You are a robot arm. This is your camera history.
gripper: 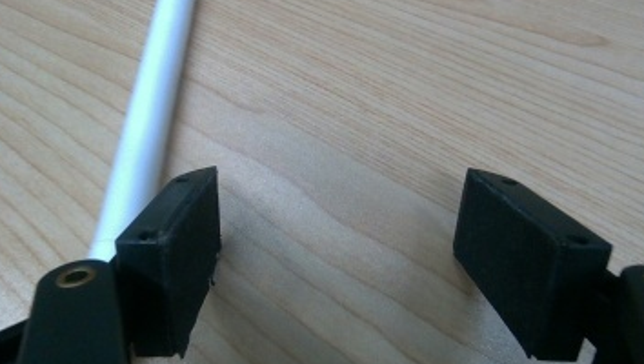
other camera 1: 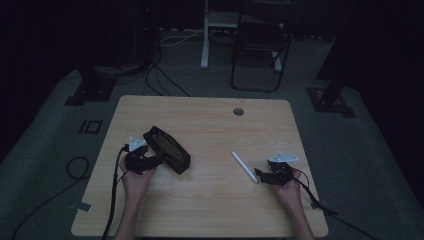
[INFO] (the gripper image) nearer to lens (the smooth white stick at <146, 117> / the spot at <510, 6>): smooth white stick at <146, 117>
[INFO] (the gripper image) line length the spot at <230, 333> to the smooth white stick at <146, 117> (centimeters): 6.9
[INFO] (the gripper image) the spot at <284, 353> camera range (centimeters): 9.5
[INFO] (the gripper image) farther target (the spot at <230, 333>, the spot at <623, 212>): spot at <623, 212>
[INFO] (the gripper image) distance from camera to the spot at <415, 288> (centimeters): 10.4
